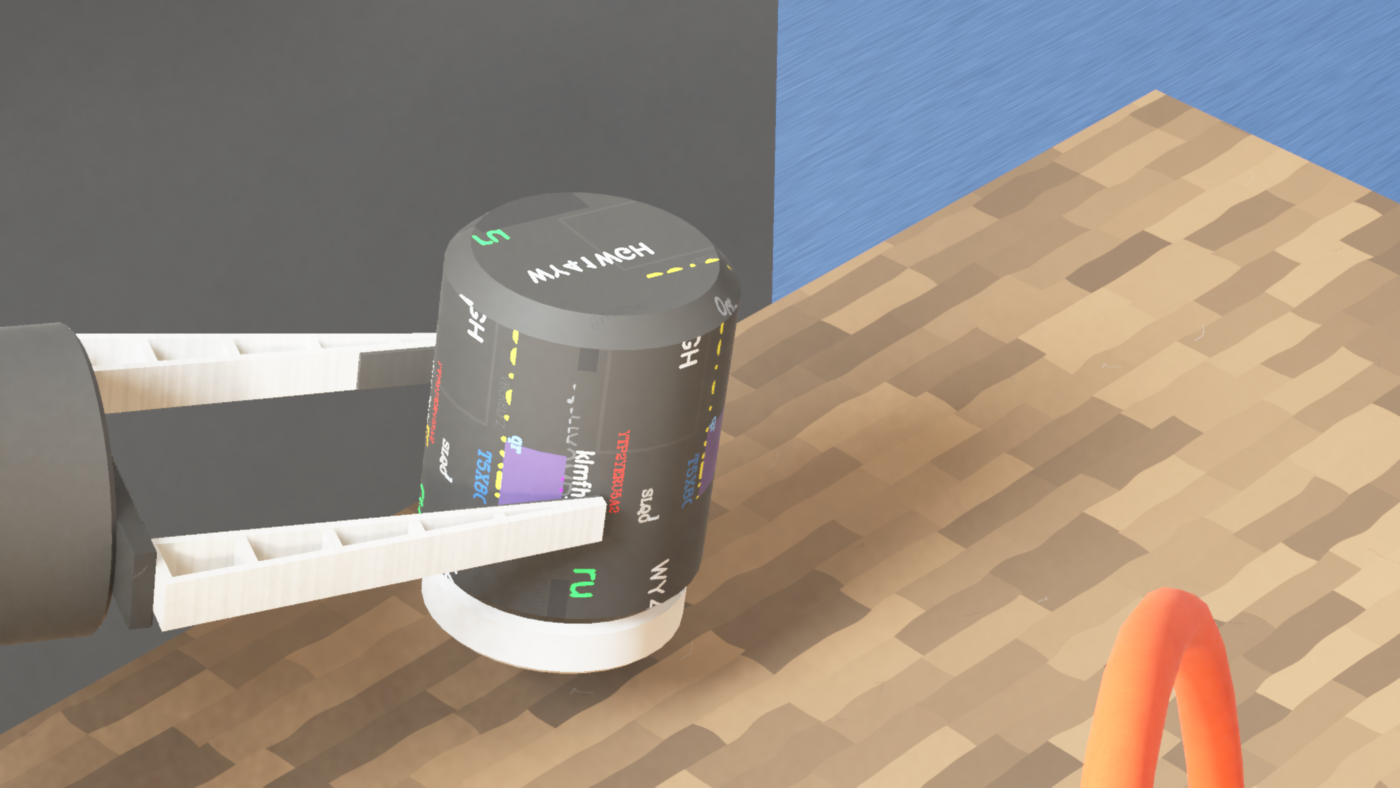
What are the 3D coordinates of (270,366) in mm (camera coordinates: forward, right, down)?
(1040, -108, -7)

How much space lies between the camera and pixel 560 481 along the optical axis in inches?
39.43

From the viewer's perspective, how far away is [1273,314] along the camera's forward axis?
123.0 cm

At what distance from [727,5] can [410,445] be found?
0.629 feet

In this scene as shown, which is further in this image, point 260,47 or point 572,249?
point 260,47

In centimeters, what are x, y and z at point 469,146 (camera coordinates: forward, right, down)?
(138.4, -7.7, -8.3)

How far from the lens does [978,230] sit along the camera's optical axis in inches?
49.89

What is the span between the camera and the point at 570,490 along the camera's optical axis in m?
1.003

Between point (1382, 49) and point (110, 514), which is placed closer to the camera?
point (110, 514)

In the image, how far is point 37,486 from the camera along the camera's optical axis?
94.9 centimetres

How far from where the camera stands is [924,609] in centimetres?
111.0

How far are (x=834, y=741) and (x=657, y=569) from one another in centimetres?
7.5

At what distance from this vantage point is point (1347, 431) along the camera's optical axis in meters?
1.180

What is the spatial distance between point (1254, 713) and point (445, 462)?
8.85 inches

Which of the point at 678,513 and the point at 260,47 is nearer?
the point at 678,513

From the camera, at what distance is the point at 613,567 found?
1017 mm

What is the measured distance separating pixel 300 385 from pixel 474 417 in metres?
0.063

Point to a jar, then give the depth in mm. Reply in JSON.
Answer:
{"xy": [579, 407], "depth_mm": 991}
